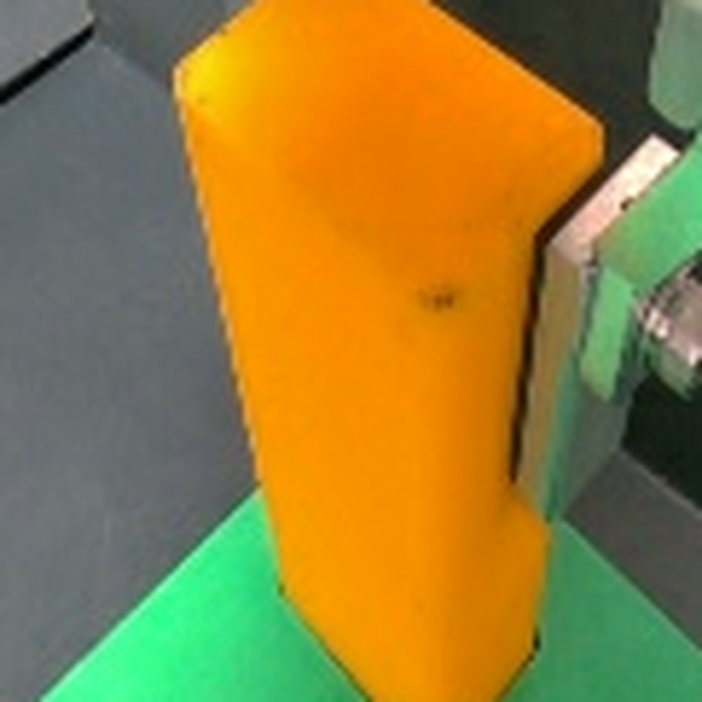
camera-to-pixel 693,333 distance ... 0.11m.
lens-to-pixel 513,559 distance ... 0.16m.
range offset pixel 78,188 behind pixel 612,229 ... 0.26m.
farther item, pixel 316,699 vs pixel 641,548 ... Pixel 641,548.
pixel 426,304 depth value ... 0.11m.
